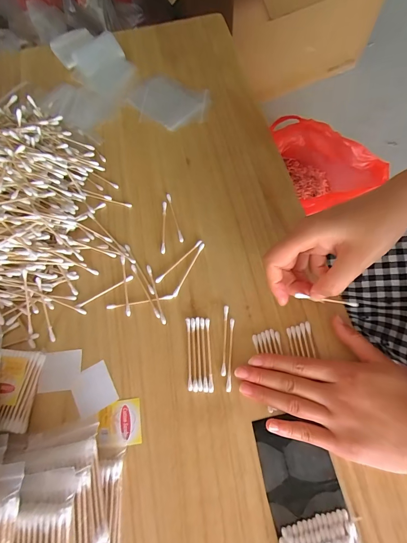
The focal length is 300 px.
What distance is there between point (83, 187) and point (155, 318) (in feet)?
0.671

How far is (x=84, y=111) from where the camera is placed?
451 mm

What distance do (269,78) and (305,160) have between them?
0.516 m

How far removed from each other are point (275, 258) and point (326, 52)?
1.408m

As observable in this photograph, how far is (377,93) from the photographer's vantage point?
1380mm

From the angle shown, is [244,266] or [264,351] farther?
[244,266]

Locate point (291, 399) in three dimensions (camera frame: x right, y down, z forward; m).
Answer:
(0.079, 0.114, 0.264)

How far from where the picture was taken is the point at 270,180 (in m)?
0.384

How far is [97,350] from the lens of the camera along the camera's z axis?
30.7 centimetres

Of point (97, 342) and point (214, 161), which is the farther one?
point (214, 161)

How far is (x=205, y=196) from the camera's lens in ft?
1.273

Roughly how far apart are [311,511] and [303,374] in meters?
0.108

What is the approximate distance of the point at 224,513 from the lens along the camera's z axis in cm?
24.7

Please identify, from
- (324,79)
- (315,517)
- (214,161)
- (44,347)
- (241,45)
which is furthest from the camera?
(324,79)

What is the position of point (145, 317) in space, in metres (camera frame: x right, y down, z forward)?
(-0.062, 0.049, 0.316)

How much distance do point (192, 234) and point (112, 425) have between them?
21.6 cm

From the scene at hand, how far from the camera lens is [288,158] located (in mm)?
1110

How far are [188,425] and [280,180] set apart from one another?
30.4 centimetres

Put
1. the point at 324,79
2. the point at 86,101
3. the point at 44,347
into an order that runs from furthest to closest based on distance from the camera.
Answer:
the point at 324,79, the point at 86,101, the point at 44,347

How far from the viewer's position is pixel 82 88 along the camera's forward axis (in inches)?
18.55

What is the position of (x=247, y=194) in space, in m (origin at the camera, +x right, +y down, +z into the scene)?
(0.057, -0.099, 0.384)

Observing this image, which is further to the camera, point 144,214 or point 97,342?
point 144,214

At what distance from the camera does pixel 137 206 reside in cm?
37.9
